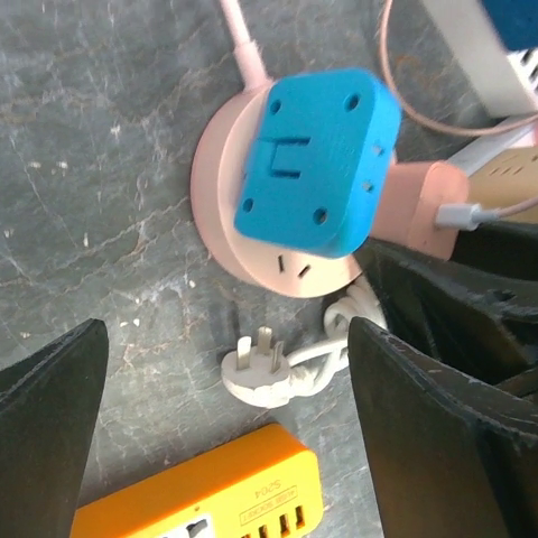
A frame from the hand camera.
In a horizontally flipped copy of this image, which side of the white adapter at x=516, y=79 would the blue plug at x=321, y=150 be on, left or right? right
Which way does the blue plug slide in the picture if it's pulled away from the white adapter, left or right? left
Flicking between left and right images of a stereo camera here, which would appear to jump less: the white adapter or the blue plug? the white adapter
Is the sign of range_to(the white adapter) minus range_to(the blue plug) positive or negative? positive
